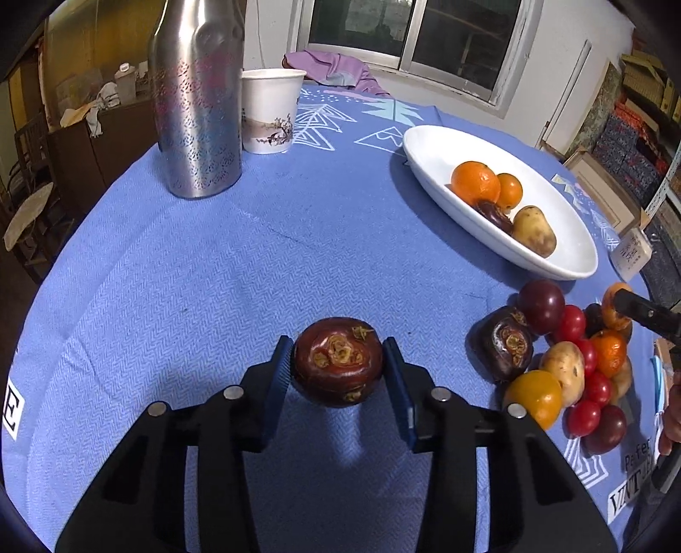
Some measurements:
Q1. The dark wrinkled fruit seen at (336, 365) less wide than 8 centimeters? Reply YES or NO.
A1. YES.

Q2. Can you measure the paper cup seen at (270, 92) to the dark wrinkled fruit seen at (336, 365) in centimetres?
A2. The segment joining the paper cup seen at (270, 92) and the dark wrinkled fruit seen at (336, 365) has a length of 22.0 centimeters.

Q3. If you measured straight from the white plate seen at (436, 150) to the orange seen at (473, 183) with a ruler, what would you get in centimetres?
A3. distance from the white plate seen at (436, 150) to the orange seen at (473, 183) is roughly 10.6 centimeters

